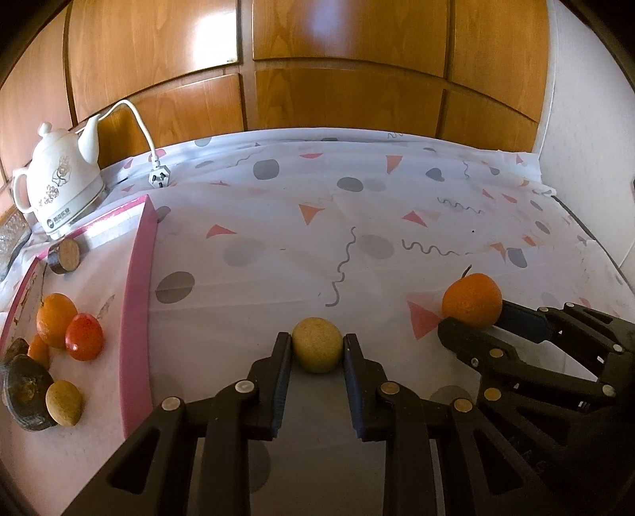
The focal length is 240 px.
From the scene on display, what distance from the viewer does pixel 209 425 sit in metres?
0.058

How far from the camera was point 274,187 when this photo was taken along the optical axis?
0.251 metres

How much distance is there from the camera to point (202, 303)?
141 millimetres

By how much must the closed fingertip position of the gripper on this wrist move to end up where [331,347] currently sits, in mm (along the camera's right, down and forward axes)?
(8, -2, -22)

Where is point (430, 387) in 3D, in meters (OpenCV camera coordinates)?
(0.060, 0.058, 0.107)

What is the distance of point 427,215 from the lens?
23.2 centimetres

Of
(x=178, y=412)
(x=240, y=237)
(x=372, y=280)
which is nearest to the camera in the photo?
(x=178, y=412)

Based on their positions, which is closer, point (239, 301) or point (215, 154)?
point (239, 301)

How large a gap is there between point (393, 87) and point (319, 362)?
476 mm

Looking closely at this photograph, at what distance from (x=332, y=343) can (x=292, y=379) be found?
0.027 metres

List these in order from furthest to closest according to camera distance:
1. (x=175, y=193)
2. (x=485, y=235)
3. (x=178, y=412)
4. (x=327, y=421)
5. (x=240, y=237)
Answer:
(x=175, y=193) → (x=485, y=235) → (x=240, y=237) → (x=327, y=421) → (x=178, y=412)

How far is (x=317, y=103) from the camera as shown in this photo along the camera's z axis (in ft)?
1.154

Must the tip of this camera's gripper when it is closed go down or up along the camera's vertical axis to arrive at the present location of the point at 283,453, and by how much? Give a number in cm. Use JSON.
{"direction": "down", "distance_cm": 4.2}

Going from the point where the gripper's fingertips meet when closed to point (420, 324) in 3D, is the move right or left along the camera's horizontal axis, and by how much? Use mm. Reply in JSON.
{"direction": "right", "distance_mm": 64}

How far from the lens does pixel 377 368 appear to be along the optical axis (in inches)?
3.60

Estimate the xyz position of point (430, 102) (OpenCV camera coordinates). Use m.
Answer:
(0.233, -0.350, 0.356)

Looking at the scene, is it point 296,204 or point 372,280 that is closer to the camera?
point 372,280

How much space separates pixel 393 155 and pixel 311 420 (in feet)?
1.020

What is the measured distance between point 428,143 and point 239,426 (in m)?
0.519

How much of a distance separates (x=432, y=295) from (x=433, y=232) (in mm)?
85

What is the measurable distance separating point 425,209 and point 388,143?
21.6cm

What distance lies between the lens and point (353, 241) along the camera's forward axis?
7.62 inches

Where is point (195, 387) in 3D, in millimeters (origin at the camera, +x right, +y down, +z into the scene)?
(-60, 56, 103)

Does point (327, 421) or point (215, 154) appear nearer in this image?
point (327, 421)

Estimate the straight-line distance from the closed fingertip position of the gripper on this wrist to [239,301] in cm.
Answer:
5.1

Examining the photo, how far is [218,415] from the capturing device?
63 mm

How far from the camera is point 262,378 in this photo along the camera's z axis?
84 mm
